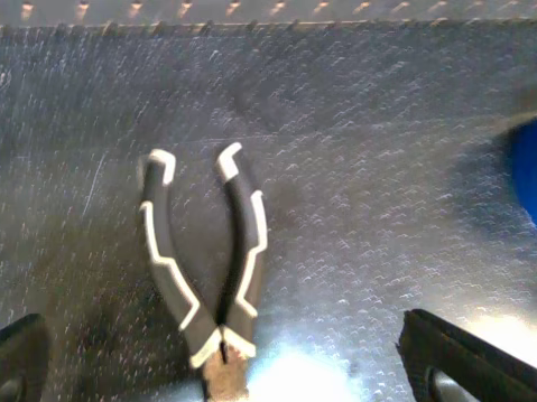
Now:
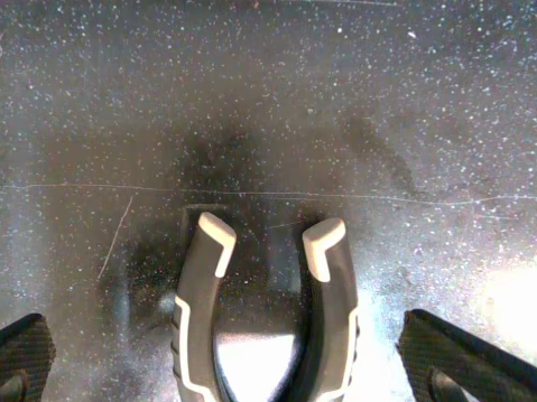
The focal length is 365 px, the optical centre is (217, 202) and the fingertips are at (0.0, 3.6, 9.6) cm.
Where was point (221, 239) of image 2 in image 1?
[163, 157]
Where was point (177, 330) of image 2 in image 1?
[144, 224]
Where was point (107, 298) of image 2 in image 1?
[91, 225]
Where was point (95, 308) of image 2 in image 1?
[83, 234]
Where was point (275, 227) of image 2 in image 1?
[200, 162]
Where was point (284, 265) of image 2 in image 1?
[211, 186]
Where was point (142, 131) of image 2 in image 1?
[106, 114]
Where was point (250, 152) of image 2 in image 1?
[177, 120]
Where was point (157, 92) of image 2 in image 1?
[113, 91]
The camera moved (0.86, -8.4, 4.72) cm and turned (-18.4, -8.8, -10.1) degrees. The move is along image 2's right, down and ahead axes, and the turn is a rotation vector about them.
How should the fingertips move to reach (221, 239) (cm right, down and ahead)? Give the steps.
Match in image 1: (163, 157)
Lens distortion: small
Without the rotation = (163, 157) rotated by (18.4, 8.8, 10.1) degrees = (238, 25)
Shift in y = 25 − 239 = -214 px
Pixels from centre = 25 − 202 = -177 px
Depth = (focal length × move down − pixels from centre × move ahead) ÷ shift = (365 × (-8.4) − (-177) × 4.72) ÷ (-214) = (-3066 − (-835.44)) ÷ (-214) = -2230.56 ÷ (-214) = 10.4 cm
Right of the camera = (x − centre x) × depth ÷ focal length = (221 − 217) × 10.4 ÷ 365 = 0.1 cm
Down from the camera = (y − centre y) × depth ÷ focal length = (239 − 202) × 10.4 ÷ 365 = 1.1 cm
Offset = (right, down, depth) − fingertips = (0.1, 1.1, 10.4) − (0.0, 3.6, 9.6) = (0.1, -2.5, 0.8) cm
If I closed now, would that point be between the fingertips? no
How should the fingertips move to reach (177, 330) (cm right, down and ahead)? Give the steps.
Match in image 1: (144, 224)
Lens distortion: small
Without the rotation = (144, 224) rotated by (18.4, 8.8, 10.1) degrees = (207, 97)
Shift in y = 97 − 330 = -233 px
Pixels from centre = 97 − 202 = -105 px
Depth = (focal length × move down − pixels from centre × move ahead) ÷ shift = (365 × (-8.4) − (-105) × 4.72) ÷ (-233) = (-3066 − (-495.6)) ÷ (-233) = -2570.4 ÷ (-233) = 11.0 cm
Right of the camera = (x − centre x) × depth ÷ focal length = (177 − 217) × 11.0 ÷ 365 = -1.2 cm
Down from the camera = (y − centre y) × depth ÷ focal length = (330 − 202) × 11.0 ÷ 365 = 3.9 cm
Offset = (right, down, depth) − fingertips = (-1.2, 3.9, 11.0) − (0.0, 3.6, 9.6) = (-1.2, 0.3, 1.4) cm
If I closed now, would that point be between the fingertips? maybe
